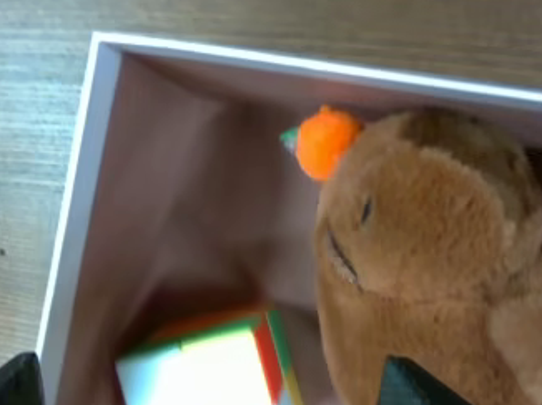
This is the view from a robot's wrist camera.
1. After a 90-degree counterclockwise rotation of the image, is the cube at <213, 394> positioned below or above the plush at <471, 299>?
below
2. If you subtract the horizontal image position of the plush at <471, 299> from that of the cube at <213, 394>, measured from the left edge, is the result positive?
no
